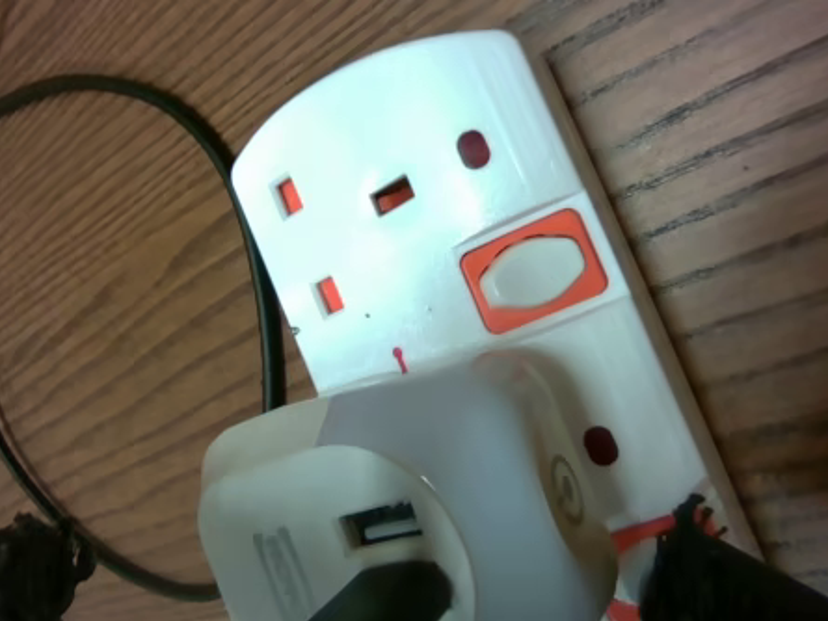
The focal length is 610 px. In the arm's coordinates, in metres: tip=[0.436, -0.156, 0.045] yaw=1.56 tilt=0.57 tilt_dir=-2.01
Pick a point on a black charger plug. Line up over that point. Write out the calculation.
Black charger plug: pixel (373, 614)
Spot straight below the gripper: (365, 553)
Error right in the image ≈ 0.012 m
Error up in the image ≈ 0.006 m, ignoring height (the point only appears below the landing spot because of the viewpoint)
Image right, in the arm's axes = (cos(yaw), sin(yaw)) = (cos(1.56), sin(1.56)) = (0.011, 1.000)
Image up, in the arm's axes = (-sin(yaw), cos(yaw)) = (-1.000, 0.011)
Move = error right * image right + error up * image up = 0.012 * (0.011, 1.000) + 0.006 * (-1.000, 0.011) = (-0.006, 0.012) m
Target = tip + move = (0.436, -0.156) + (-0.006, 0.012) = (0.430, -0.144) m
Distance to move = sqrt((-0.006)^2 + 0.012^2) = 0.013 m
Lined up before the move (within 0.02 m)? 0.013 < 0.02, so yes
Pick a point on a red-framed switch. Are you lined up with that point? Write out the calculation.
Red-framed switch: pixel (533, 279)
Spot straight below the gripper: (365, 553)
Error right in the image ≈ 0.016 m
Error up in the image ≈ 0.041 m
Image right, in the arm's axes = (cos(yaw), sin(yaw)) = (cos(1.56), sin(1.56)) = (0.011, 1.000)
Image up, in the arm's axes = (-sin(yaw), cos(yaw)) = (-1.000, 0.011)
Move = error right * image right + error up * image up = 0.016 * (0.011, 1.000) + 0.041 * (-1.000, 0.011) = (-0.041, 0.016) m
Target = tip + move = (0.436, -0.156) + (-0.041, 0.016) = (0.395, -0.140) m
Distance to move = sqrt((-0.041)^2 + 0.016^2) = 0.044 m
Lined up (within 0.02 m)? 0.044 >= 0.02, so no
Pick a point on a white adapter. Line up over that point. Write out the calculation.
White adapter: pixel (410, 502)
Spot straight below the gripper: (365, 553)
Error right in the image ≈ 0.010 m
Error up in the image ≈ 0.014 m
Image right, in the arm's axes = (cos(yaw), sin(yaw)) = (cos(1.56), sin(1.56)) = (0.011, 1.000)
Image up, in the arm's axes = (-sin(yaw), cos(yaw)) = (-1.000, 0.011)
Move = error right * image right + error up * image up = 0.010 * (0.011, 1.000) + 0.014 * (-1.000, 0.011) = (-0.014, 0.010) m
Target = tip + move = (0.436, -0.156) + (-0.014, 0.010) = (0.422, -0.146) m
Distance to move = sqrt((-0.014)^2 + 0.010^2) = 0.017 m
Lined up before the move (within 0.02 m)? 0.017 < 0.02, so yes
